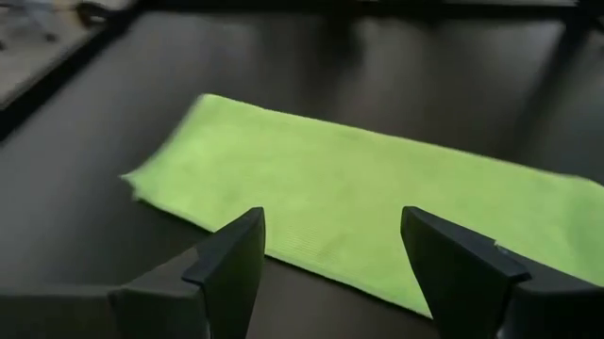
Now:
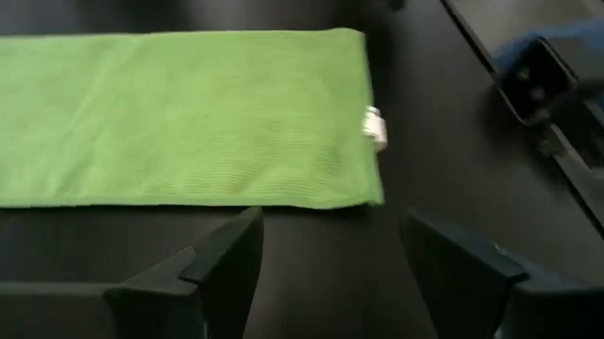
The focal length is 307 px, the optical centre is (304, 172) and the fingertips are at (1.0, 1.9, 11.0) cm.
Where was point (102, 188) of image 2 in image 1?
[351, 269]
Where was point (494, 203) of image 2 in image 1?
out of view
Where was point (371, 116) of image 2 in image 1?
out of view
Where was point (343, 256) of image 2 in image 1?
out of view
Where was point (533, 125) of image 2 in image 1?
out of view
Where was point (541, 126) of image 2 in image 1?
out of view
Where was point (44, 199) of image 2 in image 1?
[305, 261]
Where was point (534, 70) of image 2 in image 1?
out of view
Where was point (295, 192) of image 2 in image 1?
out of view
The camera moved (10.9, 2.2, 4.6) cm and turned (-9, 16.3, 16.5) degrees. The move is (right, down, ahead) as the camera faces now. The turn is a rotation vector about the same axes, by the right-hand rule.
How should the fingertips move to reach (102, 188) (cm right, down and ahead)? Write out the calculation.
Same point in image 1: (351, 269)
Lens distortion: small
Corrected for the turn = (351, 269) rotated by (9, -16.3, -16.5) degrees = (282, 213)
Shift in x = 282 − 102 = 180 px
Pixels from centre = 282 − 304 = -22 px
Depth = (focal length × move right − pixels from centre × move ahead) / shift = (307 × 10.9 − (-22) × 4.6) / 180 = (3346.3 − (-101.2)) / 180 = 3447.5 / 180 = 19.2 cm
Right of the camera ≈ -12.8 cm
Down from the camera ≈ 1.0 cm
From the fingertips = (right, down, depth) − fingertips = (-12.8, 1.0, 19.2) − (1.0, 1.9, 11.0) = (-13.8, -0.9, 8.2) cm
Is that point where the fingertips would close? no
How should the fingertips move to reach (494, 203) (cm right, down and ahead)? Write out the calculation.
Same point in image 1: out of view, so can't triangulate
Depth by eye ≈ 18.2 cm
Right of the camera = (x − centre x) × depth / focal length = (494 − 304) × 18.2 / 307 = 11.3 cm
Down from the camera = (y − centre y) × depth / focal length = (203 − 172) × 18.2 / 307 = 1.8 cm
From the fingertips = (right, down, depth) − fingertips = (11.3, 1.8, 18.2) − (1.0, 1.9, 11.0) = (10.3, -0.1, 7.2) cm
Is that point where the fingertips would close? no
